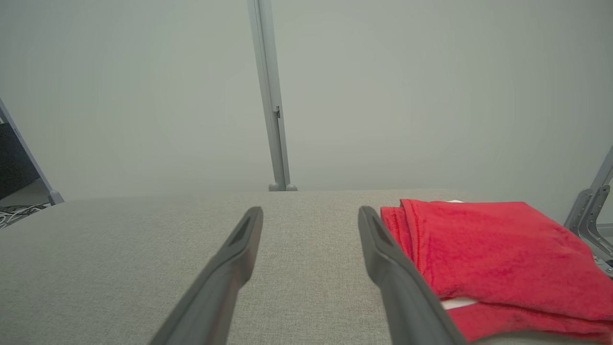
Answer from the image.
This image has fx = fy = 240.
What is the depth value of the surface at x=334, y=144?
Approx. 75.3 cm
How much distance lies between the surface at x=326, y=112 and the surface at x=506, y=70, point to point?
Approx. 49.1 cm
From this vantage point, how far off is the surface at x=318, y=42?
Approx. 63.5 cm
